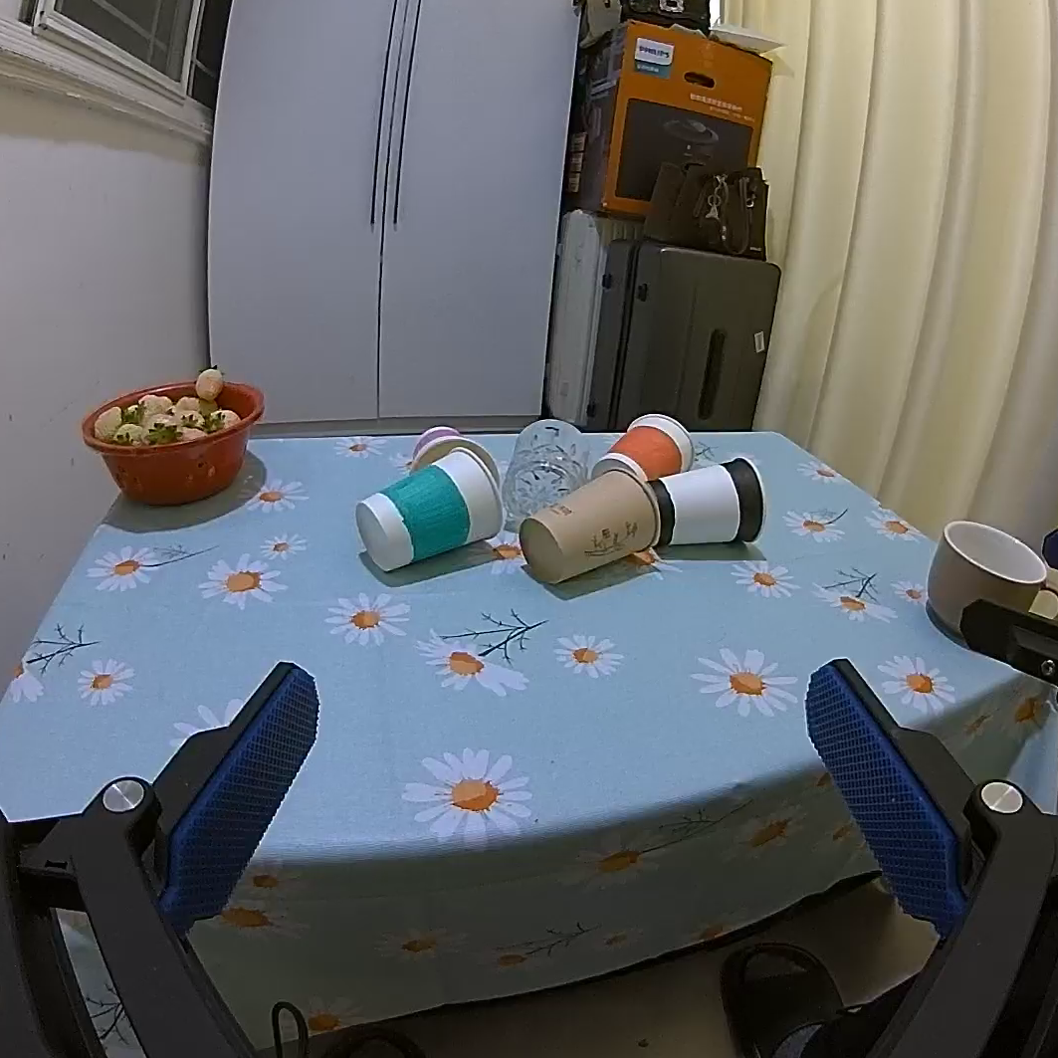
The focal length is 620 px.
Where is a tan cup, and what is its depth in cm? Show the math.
Location: (604, 521)
Endpoints: (523, 550), (653, 500)
Span in pixels = sqrt((653 - 523)^2 + (550 - 500)^2) = 139 px
Real span ≈ 10.3 cm
Distance from the camera = focal length * real span / span in pixels = 620 * 10.3 / 139 = 45.9 cm
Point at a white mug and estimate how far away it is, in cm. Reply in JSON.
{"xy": [974, 575], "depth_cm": 38.6}
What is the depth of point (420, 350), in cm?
171.7
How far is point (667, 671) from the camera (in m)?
0.369
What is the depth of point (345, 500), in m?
0.526
